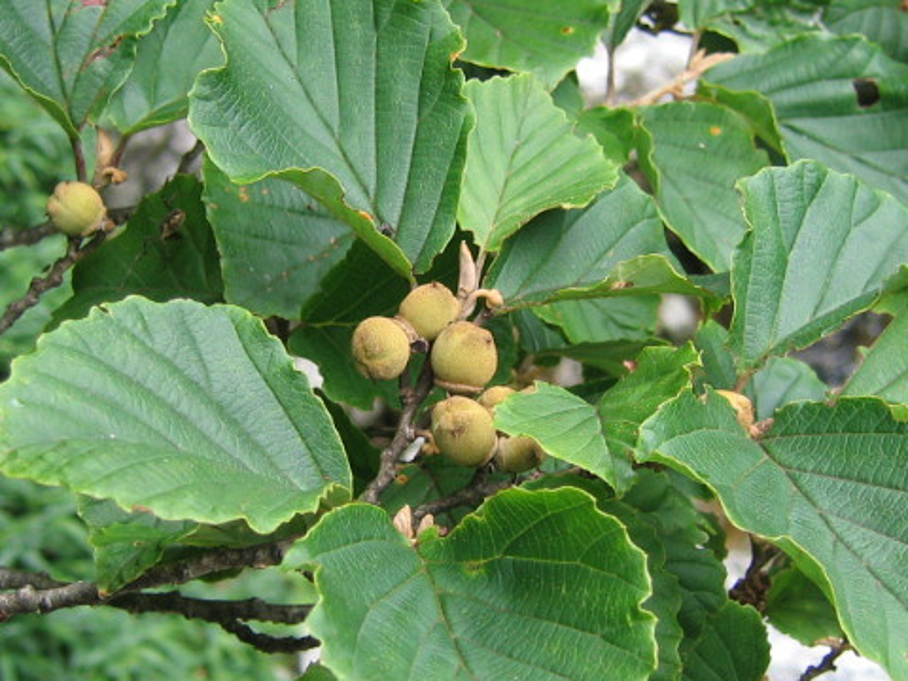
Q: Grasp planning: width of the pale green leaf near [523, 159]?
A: 28 millimeters
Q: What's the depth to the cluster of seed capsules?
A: 297 millimeters
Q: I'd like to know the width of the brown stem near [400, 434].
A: 3 millimeters
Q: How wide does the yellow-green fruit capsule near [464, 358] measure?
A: 11 millimeters
